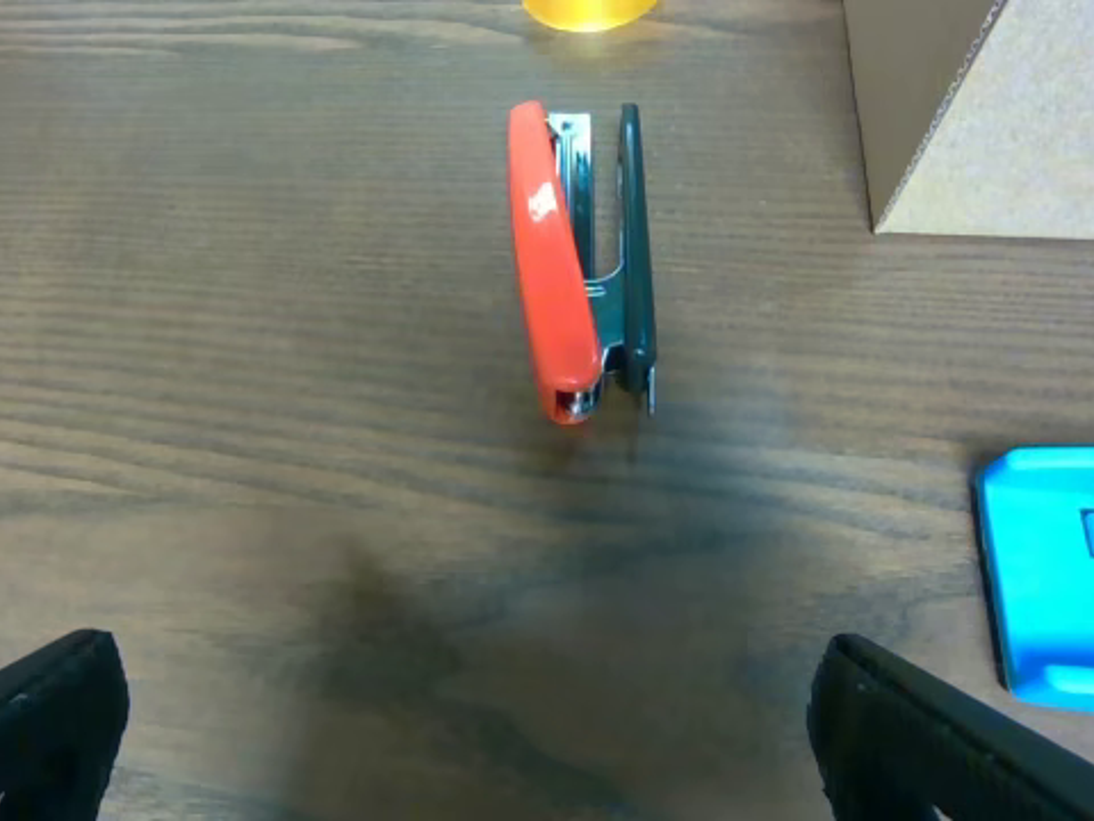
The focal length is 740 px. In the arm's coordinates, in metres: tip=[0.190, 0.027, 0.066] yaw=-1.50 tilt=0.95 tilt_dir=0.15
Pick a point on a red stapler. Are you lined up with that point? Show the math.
Red stapler: pixel (575, 263)
Where the gripper would land if lowered straight down: (494, 730)
Gap right in the picture ~ 0.025 m
Gap up in the picture ~ 0.109 m
Picture right, in the arm's axes = (cos(yaw), sin(yaw)) = (cos(-1.50), sin(-1.50)) = (0.071, -0.997)
Picture up, in the arm's axes = (-sin(yaw), cos(yaw)) = (0.997, 0.071)
Move = gap right * picture right + gap up * picture up = 0.025 * (0.071, -0.997) + 0.109 * (0.997, 0.071) = (0.110, -0.017) m
Goal = tip + move = (0.190, 0.027) + (0.110, -0.017) = (0.300, 0.010) m
Distance to move = sqrt(0.110**2 + (-0.017)**2) = 0.111 m
Lined up (within 0.02 m)? 0.111 >= 0.02, so no
